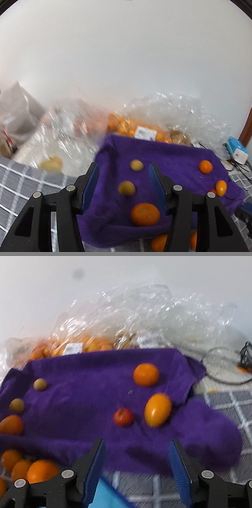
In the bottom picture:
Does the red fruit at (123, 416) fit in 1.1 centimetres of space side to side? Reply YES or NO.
NO
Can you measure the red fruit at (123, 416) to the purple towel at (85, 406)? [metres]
About 0.076 metres, straight-line.
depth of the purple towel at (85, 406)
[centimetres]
Somewhere near 24.0 centimetres.
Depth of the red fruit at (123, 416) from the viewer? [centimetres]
Looks like 19.6 centimetres.
